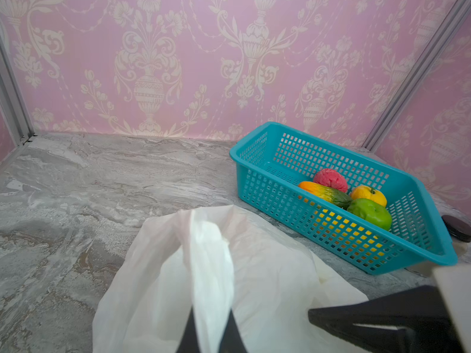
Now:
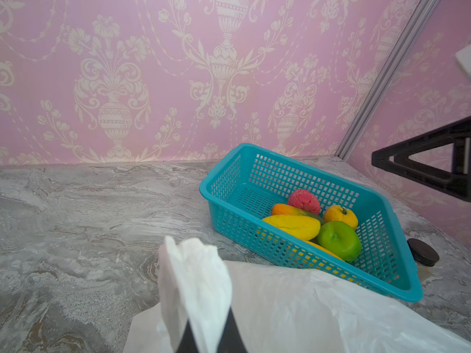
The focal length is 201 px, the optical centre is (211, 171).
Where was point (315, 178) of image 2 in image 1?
[343, 158]
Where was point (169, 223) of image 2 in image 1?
[197, 189]
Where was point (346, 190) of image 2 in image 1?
[375, 171]
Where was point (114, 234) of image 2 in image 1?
[147, 192]
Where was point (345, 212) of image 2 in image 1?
[373, 192]
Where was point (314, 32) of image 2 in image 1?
[350, 13]
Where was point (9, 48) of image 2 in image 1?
[62, 18]
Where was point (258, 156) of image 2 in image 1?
[284, 135]
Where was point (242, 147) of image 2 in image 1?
[269, 125]
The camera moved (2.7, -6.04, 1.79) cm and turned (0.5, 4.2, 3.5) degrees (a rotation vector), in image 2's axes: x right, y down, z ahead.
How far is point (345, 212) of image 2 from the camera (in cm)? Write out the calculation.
Same point in image 1: (373, 192)
Lens distortion: small
Corrected for the turn = (373, 192) rotated by (-0.5, -4.2, -3.5) degrees = (351, 184)
Disparity in y = 184 - 212 = -28 px
Pixels from centre = 184 - 171 = 13 px
Depth = (focal length · move down - pixels from centre · move ahead) / disparity = (201 · (-6.04) - 13 · 1.79) / (-28) = (-1214.04 - 23.27) / (-28) = -1237.31 / (-28) = 44.2 cm
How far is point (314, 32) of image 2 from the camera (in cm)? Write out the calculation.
Same point in image 1: (350, 13)
Lens distortion: small, but non-square pixels can throw off triangulation
Depth by eye ≈ 56.8 cm
